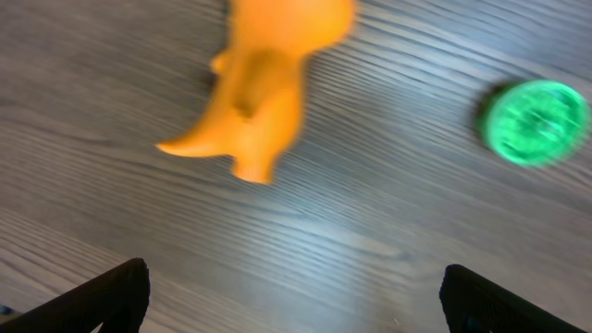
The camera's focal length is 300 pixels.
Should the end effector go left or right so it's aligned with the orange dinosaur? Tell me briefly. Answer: Pretty sure it's left.
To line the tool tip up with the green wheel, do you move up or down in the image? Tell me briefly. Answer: Needs to go up.
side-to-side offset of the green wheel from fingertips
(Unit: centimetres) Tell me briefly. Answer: Roughly 14.4 cm to the right.
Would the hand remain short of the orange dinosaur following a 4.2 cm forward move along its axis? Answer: yes
